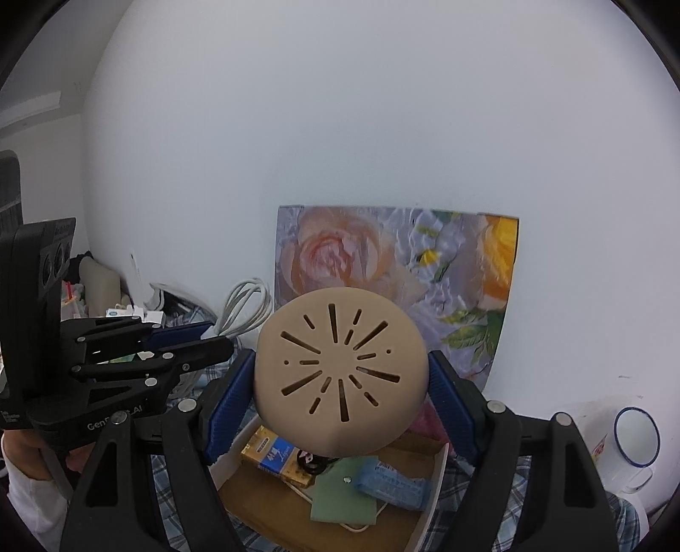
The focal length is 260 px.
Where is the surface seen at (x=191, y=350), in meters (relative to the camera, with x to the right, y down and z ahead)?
(-0.090, 0.041, 0.138)

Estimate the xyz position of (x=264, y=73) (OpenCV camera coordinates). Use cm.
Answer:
(-11.3, -31.8, 28.8)

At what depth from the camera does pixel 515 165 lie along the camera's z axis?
200mm

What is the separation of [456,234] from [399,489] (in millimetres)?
269

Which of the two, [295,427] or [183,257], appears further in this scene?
[183,257]

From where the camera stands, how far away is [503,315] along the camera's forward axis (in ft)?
0.71

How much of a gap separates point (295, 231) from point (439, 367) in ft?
0.90

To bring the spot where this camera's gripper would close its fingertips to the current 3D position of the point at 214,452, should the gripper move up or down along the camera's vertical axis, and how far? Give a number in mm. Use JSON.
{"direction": "down", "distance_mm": 17}

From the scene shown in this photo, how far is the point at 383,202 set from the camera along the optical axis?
0.28 m

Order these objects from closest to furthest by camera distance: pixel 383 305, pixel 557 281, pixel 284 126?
pixel 383 305, pixel 557 281, pixel 284 126

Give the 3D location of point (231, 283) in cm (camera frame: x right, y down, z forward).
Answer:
(-20.8, -0.1, 47.7)

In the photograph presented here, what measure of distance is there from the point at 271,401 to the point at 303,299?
0.167ft

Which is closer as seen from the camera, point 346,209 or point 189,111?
point 346,209

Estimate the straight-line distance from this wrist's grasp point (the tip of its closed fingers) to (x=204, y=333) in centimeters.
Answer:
10.8

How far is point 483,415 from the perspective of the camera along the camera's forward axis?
69 mm

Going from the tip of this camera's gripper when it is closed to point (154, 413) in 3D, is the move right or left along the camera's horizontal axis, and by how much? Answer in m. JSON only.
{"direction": "left", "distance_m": 0.091}

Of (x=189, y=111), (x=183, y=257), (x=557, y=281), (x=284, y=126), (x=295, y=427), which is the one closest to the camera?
(x=295, y=427)

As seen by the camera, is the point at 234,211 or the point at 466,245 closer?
the point at 466,245

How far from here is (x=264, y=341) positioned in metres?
0.11

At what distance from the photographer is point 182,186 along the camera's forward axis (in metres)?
0.47

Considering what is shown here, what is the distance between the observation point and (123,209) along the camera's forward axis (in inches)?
28.70

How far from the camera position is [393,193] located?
10.82 inches

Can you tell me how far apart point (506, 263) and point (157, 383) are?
0.28 m

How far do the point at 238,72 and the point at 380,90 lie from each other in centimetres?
26.4

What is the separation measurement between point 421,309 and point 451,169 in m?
0.15

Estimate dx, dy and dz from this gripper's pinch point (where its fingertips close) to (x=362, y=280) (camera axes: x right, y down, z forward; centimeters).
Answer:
(2.5, -4.1, 16.2)

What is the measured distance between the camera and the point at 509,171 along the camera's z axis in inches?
8.06
